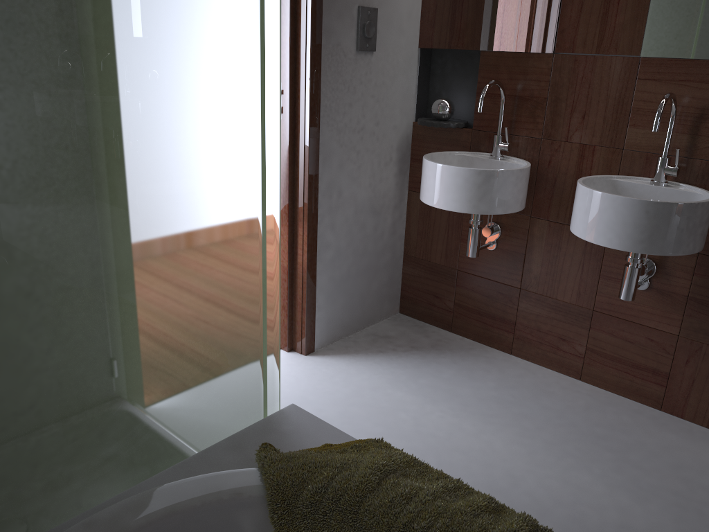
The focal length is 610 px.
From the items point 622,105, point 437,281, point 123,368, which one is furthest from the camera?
point 437,281

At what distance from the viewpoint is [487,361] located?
2673 mm

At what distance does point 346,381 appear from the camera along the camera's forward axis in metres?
2.46

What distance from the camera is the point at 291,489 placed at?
1103mm

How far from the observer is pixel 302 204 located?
2438 mm

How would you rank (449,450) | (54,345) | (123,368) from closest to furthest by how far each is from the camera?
(54,345) < (123,368) < (449,450)

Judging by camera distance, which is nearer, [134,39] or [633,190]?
[134,39]

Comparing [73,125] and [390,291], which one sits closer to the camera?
[73,125]

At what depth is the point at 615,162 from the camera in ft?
7.40

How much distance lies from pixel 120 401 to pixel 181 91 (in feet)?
1.85

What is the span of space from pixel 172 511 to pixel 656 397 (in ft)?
6.40

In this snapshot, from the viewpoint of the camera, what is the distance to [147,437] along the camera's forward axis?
3.88 feet

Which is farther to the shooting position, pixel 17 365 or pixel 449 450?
pixel 449 450

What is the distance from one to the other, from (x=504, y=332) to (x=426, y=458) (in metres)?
0.91

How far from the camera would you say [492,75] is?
2.50 m

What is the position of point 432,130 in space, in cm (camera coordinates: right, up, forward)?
(35, 61, 275)

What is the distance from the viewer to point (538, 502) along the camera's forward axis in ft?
6.02

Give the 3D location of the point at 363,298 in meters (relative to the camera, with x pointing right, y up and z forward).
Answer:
(0.04, -0.15, 2.86)

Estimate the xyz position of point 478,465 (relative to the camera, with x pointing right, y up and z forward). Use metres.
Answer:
(0.40, -0.65, 1.99)

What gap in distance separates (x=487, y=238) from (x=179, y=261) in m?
1.78

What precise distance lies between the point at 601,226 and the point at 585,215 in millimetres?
73

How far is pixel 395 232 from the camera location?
2919mm

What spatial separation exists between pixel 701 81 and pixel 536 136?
0.60 meters
